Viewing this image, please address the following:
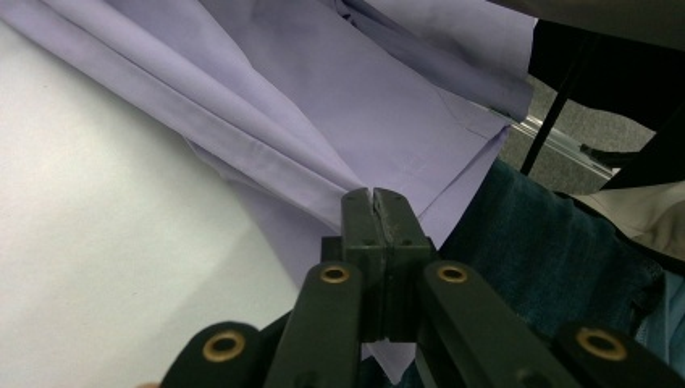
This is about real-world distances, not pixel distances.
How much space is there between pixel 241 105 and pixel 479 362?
0.111 m

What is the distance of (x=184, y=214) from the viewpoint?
14.7cm

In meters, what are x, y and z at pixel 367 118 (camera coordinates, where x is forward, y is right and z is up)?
(0.183, 0.013, 0.040)

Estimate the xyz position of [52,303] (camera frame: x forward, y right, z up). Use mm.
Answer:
(122, -101, -38)

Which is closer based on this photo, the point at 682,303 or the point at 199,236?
the point at 199,236

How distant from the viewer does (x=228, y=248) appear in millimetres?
144

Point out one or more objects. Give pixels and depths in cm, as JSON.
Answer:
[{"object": "shorts", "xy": [323, 104], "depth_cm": 18.5}]

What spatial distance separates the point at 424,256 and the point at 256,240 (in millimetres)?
88

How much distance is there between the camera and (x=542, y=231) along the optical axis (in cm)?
25.7

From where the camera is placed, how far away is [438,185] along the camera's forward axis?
0.559 ft

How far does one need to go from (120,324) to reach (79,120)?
9.7 cm

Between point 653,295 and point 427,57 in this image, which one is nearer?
point 427,57

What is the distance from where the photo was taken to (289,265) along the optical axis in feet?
0.473

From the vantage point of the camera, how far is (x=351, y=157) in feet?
0.566

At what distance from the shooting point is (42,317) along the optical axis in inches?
4.69

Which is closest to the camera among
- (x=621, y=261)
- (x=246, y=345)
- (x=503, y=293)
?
(x=246, y=345)

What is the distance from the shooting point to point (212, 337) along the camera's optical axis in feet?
0.187

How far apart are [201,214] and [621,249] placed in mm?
285
